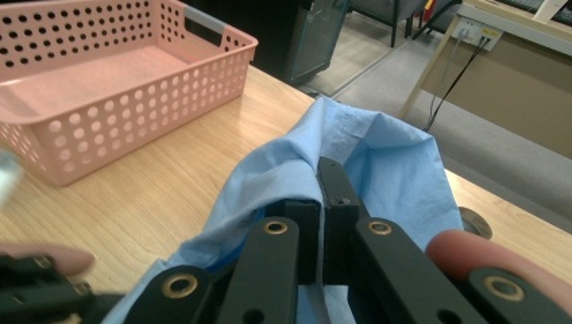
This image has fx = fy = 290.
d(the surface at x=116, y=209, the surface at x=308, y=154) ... 9.1 in
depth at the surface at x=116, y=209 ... 10.3 in
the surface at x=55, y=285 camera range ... 5.2 in
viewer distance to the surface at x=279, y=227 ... 2.8 in
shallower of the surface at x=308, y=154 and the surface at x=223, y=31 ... The surface at x=308, y=154
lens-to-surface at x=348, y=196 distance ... 3.2 in
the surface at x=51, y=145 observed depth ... 9.1 in
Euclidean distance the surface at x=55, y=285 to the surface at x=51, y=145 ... 5.8 in
